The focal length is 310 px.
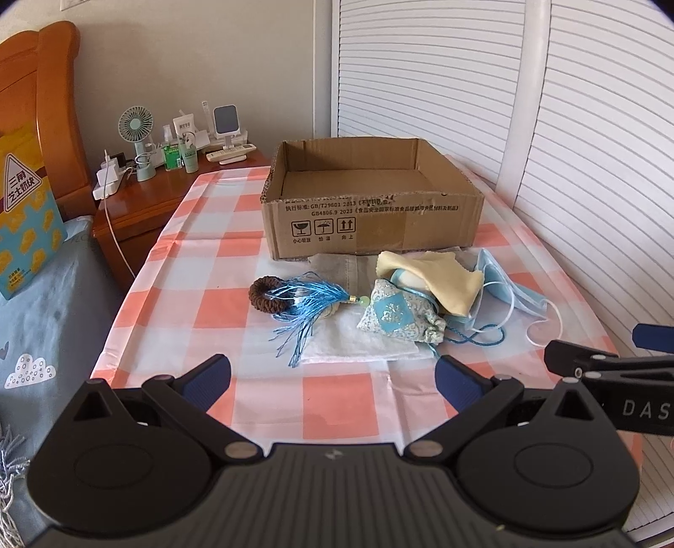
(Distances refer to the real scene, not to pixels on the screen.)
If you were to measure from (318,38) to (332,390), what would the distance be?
111.5 centimetres

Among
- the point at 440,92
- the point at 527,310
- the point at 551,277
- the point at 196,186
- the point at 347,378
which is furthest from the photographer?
the point at 440,92

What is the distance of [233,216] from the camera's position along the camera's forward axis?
1.442 feet

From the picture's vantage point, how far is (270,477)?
52 millimetres

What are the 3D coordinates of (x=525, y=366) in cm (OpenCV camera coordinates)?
(17.8, 7.6, 24.1)

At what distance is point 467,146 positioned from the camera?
0.59 m

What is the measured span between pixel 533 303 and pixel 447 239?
5.28 inches

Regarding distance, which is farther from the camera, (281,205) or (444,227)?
(444,227)

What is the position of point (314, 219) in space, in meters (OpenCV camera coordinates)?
(-0.019, -0.067, 0.326)

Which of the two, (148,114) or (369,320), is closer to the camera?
(369,320)

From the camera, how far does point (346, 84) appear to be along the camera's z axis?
0.90m

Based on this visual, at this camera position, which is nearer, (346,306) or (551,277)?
(346,306)

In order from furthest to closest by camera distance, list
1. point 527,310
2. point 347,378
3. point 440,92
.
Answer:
point 440,92, point 527,310, point 347,378

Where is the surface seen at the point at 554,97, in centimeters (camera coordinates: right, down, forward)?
(35.7, -29.8, 33.8)

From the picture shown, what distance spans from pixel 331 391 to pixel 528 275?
0.28 m

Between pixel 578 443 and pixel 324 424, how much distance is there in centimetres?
19.1

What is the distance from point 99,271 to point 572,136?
958 millimetres

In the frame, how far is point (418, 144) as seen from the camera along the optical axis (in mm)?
512

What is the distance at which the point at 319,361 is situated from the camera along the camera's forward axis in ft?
0.84

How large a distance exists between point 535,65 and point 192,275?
605 millimetres

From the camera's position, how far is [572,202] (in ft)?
1.28

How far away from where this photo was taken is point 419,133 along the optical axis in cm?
71.4

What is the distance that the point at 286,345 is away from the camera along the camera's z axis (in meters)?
0.27
